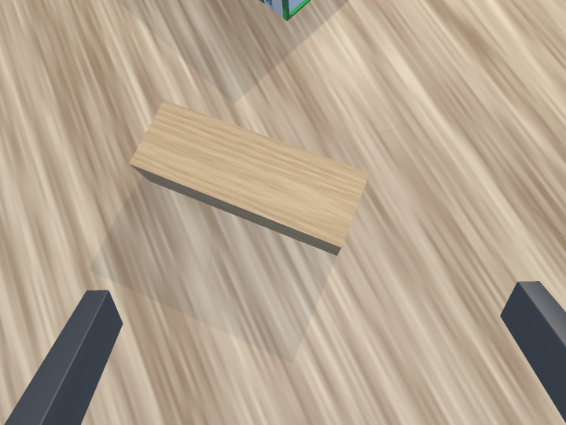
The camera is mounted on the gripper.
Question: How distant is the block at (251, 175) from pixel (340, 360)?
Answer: 3.2 inches.

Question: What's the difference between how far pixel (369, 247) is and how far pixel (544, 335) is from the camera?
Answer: 3.0 inches.

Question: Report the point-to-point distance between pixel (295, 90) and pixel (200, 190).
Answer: 2.8 inches.

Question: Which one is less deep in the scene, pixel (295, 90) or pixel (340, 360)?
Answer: Pixel (340, 360).

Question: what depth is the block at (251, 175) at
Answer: 5.7 inches.

